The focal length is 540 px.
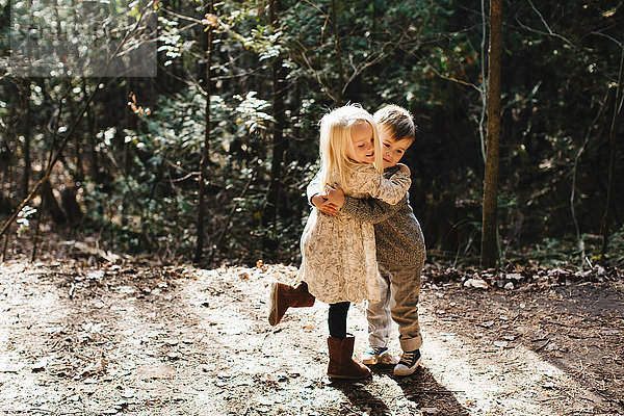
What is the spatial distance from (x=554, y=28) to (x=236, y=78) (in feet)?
16.1

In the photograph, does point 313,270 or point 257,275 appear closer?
point 313,270

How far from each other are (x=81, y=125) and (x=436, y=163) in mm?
7371

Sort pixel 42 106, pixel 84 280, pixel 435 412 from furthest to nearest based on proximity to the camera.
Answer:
pixel 42 106 → pixel 84 280 → pixel 435 412

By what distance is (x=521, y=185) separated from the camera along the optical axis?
31.8 ft

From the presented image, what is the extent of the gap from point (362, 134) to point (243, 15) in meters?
3.90

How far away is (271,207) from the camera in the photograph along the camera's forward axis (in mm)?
7297

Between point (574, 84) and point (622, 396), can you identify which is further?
point (574, 84)

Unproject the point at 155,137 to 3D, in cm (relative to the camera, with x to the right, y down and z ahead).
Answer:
(-220, -99, 755)

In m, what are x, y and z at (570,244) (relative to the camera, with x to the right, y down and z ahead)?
(3.86, 0.55, 8.03)

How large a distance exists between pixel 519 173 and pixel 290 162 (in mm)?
4447

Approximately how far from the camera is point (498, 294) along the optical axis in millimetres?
4750

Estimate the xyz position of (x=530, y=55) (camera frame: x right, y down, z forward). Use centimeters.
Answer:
(375, -261, 921)

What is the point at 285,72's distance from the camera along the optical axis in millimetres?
7109

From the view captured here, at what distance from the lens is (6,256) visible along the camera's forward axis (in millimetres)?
8609

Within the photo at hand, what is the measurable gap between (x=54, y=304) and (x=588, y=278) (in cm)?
477

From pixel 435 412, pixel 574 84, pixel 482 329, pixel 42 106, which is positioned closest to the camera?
pixel 435 412

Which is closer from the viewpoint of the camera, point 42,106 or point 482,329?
point 482,329

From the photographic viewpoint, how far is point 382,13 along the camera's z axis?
8.33 meters

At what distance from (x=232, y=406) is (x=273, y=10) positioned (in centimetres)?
517

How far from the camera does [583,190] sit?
924 cm

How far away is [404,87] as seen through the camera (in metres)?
7.95

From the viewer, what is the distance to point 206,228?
8.38 metres
